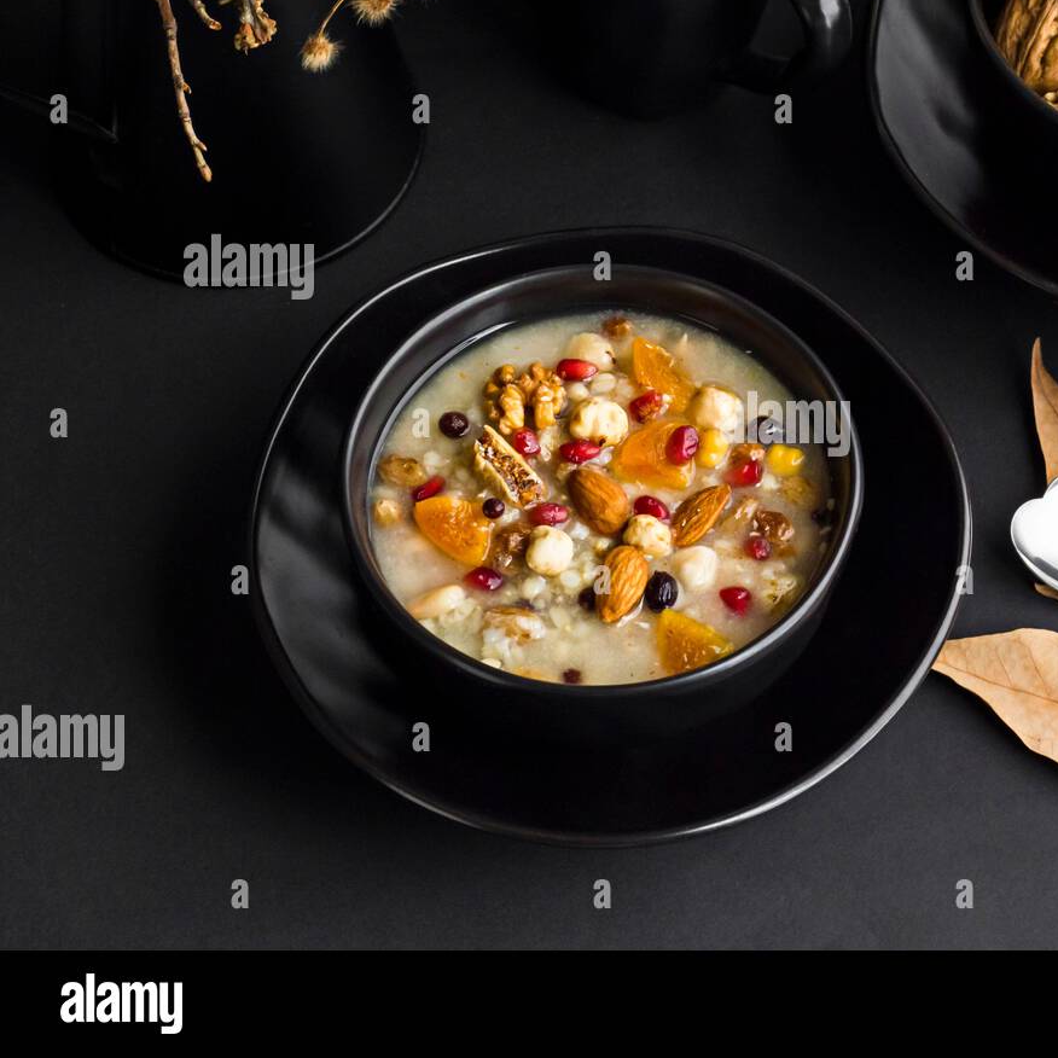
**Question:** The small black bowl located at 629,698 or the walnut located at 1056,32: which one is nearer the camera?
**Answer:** small black bowl

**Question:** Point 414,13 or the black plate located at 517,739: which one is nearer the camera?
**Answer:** black plate located at 517,739

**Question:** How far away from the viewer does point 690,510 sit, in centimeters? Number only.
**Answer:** 58.3

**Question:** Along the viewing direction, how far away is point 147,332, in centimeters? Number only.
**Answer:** 64.4

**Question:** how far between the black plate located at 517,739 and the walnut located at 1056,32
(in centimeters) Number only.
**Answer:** 24.5

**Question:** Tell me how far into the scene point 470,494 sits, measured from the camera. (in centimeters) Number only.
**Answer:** 58.5

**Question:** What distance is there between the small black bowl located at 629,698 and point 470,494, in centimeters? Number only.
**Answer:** 7.6

